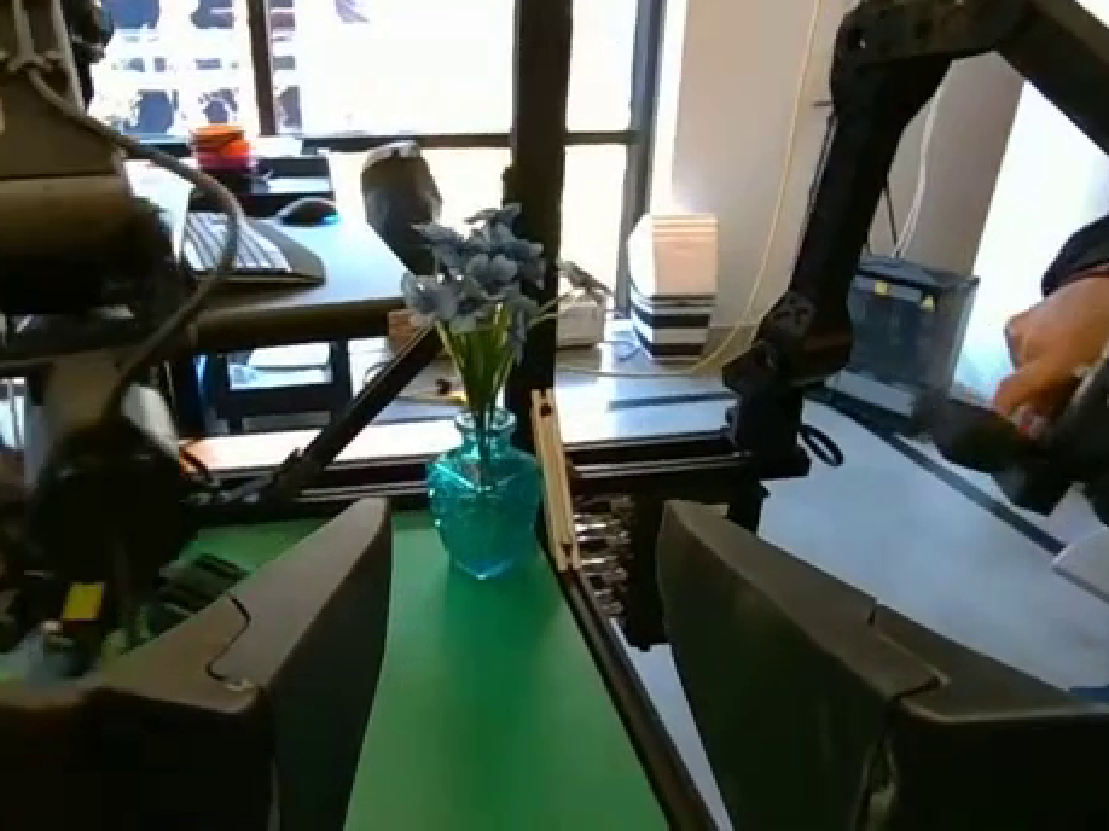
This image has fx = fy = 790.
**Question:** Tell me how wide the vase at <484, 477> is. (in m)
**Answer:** 0.083 m.

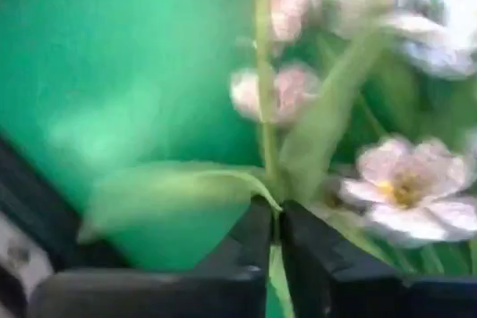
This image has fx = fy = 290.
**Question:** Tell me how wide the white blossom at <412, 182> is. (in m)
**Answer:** 0.046 m.

